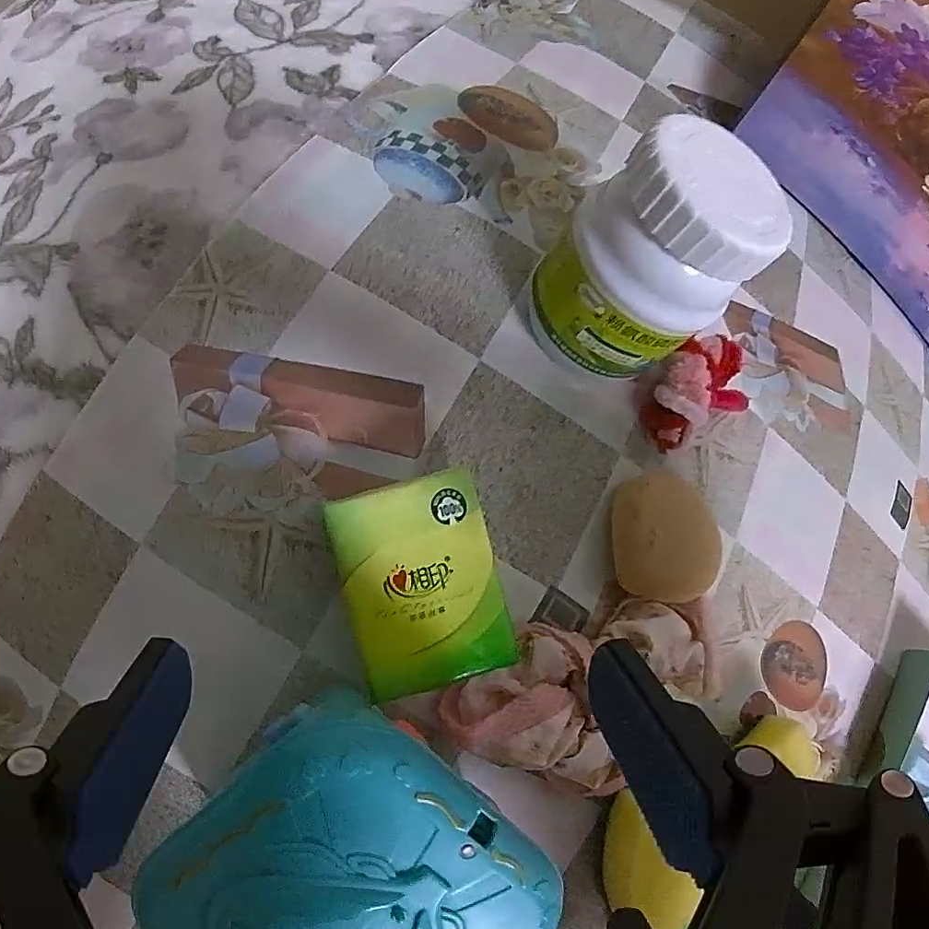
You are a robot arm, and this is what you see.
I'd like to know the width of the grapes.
I'd need a view that shows the grapes, and this one doesn't.
